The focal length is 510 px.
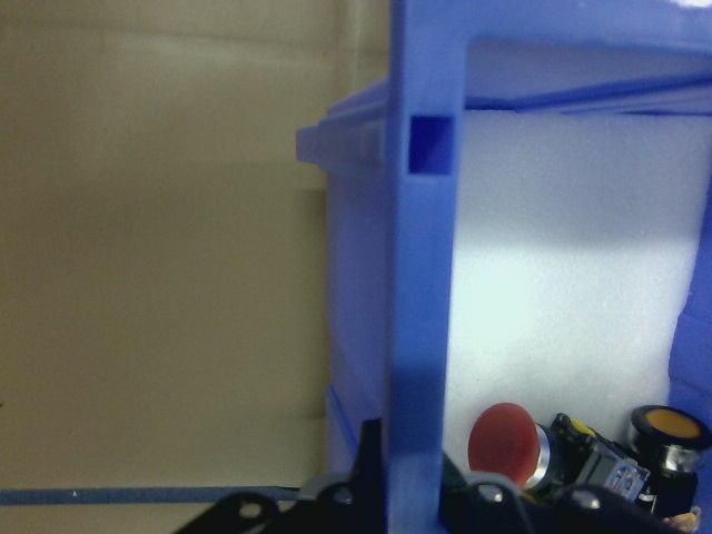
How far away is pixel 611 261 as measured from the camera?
0.242m

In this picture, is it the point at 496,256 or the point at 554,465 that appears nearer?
the point at 554,465

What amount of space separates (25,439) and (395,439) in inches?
10.08

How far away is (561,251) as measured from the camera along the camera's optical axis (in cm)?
23.6

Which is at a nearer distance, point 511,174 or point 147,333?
point 511,174

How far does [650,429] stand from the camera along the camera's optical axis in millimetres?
238

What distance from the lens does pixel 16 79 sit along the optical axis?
24.5cm

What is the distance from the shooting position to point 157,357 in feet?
0.904

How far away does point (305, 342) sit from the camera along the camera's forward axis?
28.5 centimetres

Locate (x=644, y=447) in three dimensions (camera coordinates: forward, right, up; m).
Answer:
(0.239, 0.132, -0.085)

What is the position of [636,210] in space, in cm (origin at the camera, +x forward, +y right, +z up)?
(23.9, 12.9, 2.6)

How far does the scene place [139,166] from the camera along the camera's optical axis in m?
0.259

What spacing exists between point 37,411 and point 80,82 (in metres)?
0.171

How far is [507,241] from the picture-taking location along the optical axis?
0.230 meters

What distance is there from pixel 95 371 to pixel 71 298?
4.0 cm

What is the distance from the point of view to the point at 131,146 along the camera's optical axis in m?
0.257

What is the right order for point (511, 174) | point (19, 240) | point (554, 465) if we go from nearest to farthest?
1. point (554, 465)
2. point (511, 174)
3. point (19, 240)

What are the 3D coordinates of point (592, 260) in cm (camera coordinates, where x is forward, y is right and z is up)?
(24.0, 10.8, 0.2)

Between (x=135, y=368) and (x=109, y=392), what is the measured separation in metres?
0.019

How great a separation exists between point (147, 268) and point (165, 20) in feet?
0.404

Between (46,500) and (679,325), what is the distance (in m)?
0.347

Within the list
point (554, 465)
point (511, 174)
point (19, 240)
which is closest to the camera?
point (554, 465)

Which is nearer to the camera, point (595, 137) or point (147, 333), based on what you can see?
point (595, 137)
